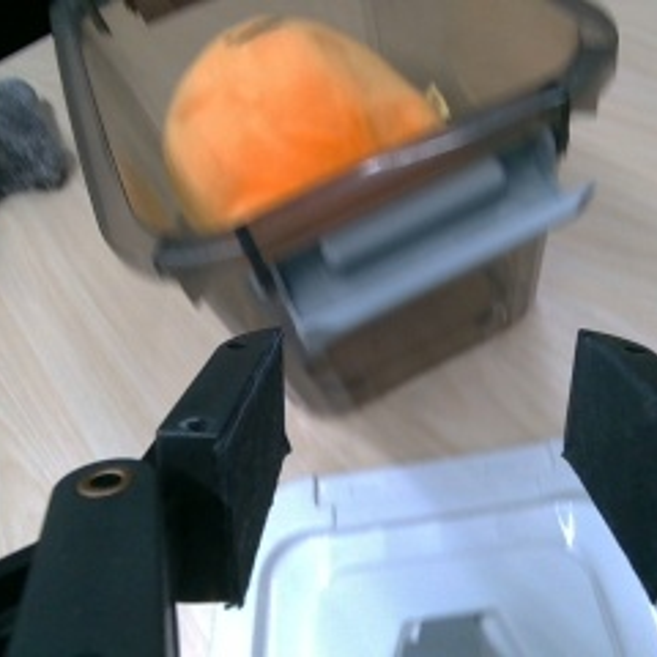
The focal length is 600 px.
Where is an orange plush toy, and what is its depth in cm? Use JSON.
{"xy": [294, 102], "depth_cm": 22.8}
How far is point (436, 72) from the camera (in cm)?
29.4
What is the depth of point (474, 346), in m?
0.272
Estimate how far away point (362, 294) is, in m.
0.157
